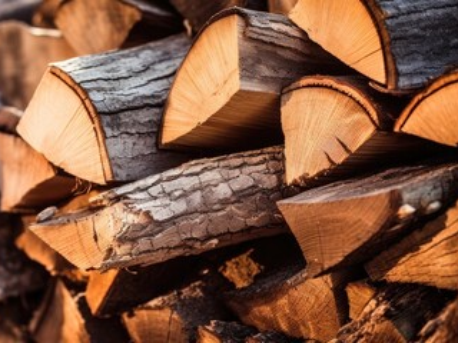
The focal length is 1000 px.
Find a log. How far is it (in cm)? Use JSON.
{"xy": [173, 213], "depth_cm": 112.5}
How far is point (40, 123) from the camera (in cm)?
125.8
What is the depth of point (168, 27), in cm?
140.1
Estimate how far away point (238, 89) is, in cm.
110.1
